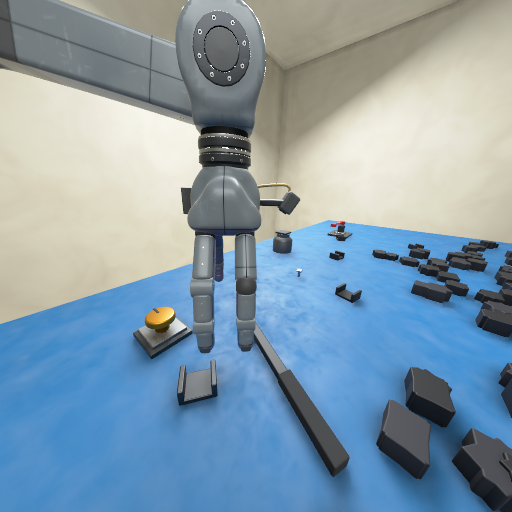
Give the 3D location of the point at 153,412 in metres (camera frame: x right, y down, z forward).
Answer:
(-0.134, 0.204, 0.240)

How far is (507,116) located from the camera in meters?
1.695

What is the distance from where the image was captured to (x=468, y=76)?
5.819ft

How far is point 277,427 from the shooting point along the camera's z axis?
22.9 cm

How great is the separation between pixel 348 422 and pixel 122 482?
0.846ft

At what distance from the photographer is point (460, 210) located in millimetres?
2023

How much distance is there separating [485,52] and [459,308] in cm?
281.4

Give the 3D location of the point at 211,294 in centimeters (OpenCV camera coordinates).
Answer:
(-4.4, 3.8, 18.2)

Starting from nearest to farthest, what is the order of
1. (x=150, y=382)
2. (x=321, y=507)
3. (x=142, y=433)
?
(x=321, y=507) < (x=142, y=433) < (x=150, y=382)

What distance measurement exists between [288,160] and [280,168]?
7.45 inches

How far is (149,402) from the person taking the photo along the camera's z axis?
251mm

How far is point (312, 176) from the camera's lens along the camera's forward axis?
2.927 m

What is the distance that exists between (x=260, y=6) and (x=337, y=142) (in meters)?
1.605

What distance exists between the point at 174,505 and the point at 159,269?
2.108 meters

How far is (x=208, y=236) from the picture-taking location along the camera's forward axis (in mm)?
195

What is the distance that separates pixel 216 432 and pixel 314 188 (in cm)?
318.1

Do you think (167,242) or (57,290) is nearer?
(57,290)

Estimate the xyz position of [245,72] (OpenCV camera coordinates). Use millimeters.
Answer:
(-9, -161, 162)

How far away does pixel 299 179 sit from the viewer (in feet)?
10.077

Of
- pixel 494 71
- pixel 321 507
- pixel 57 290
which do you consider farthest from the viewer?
pixel 494 71

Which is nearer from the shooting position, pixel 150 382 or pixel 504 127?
pixel 150 382

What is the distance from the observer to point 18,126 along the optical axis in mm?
1125

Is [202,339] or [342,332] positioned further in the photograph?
[342,332]
